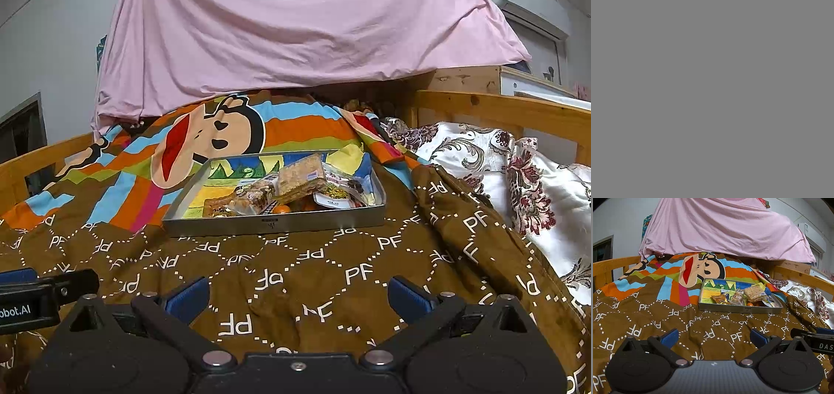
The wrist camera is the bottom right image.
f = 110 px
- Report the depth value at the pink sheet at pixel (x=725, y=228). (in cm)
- 73.4 centimeters.
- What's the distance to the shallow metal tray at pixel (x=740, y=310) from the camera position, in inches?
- 16.1 inches.
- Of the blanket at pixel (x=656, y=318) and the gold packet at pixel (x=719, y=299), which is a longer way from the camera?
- The gold packet.
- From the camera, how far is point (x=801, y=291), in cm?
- 49.9 centimeters.
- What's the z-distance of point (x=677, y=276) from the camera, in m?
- 0.527 meters.
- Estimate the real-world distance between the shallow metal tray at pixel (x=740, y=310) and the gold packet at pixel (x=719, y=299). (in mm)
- 96 millimeters.
